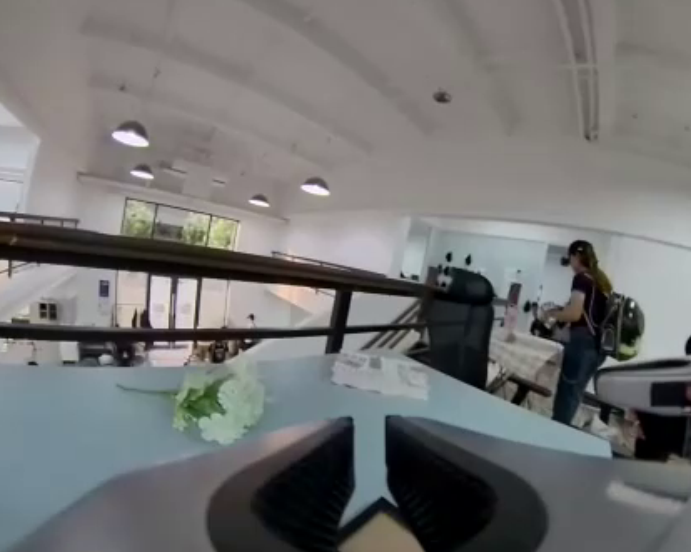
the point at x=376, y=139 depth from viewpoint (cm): 465.3
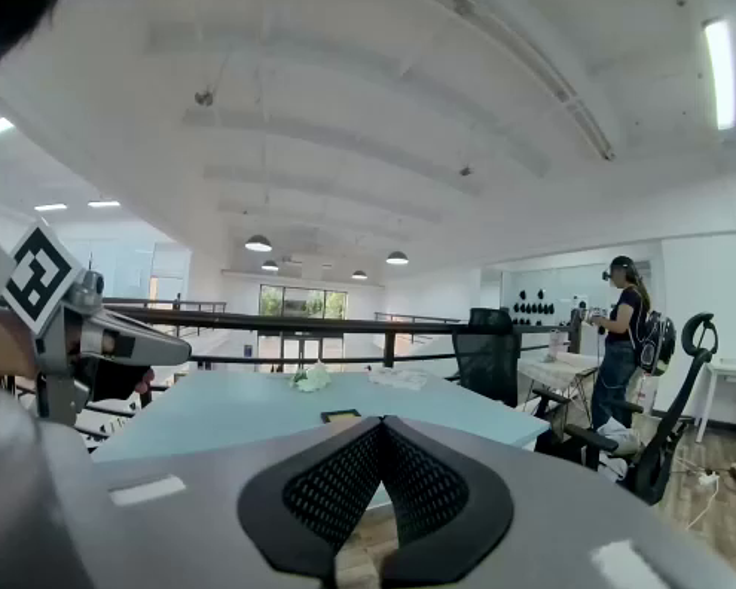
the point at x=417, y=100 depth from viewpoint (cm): 232.6
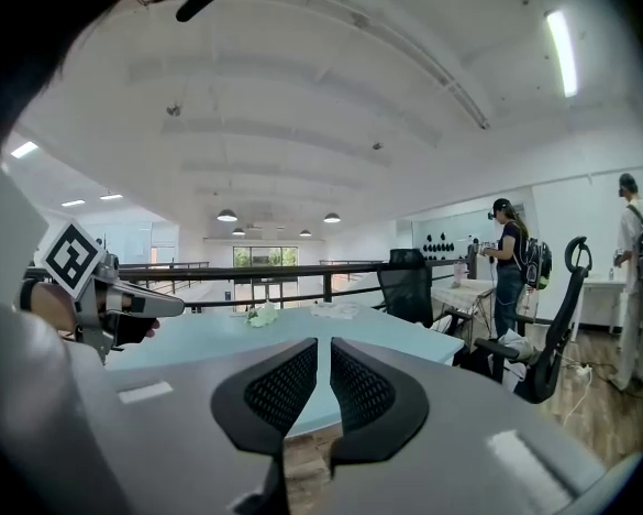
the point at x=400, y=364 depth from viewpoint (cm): 6.8
